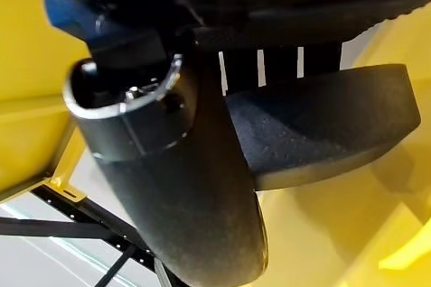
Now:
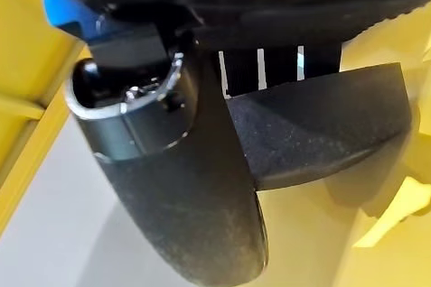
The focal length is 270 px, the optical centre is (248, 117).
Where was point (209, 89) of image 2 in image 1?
on the gripper
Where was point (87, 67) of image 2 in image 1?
on the gripper
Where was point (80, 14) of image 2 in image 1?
on the gripper
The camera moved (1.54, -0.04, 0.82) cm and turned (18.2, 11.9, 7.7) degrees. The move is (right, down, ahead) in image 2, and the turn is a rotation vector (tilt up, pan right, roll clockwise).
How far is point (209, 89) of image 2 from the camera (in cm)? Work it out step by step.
Match in image 1: it moves with the camera, so can't triangulate
Depth by eye ≈ 5.6 cm
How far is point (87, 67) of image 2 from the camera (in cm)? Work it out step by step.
Match in image 1: it moves with the camera, so can't triangulate
Depth by eye ≈ 5.6 cm
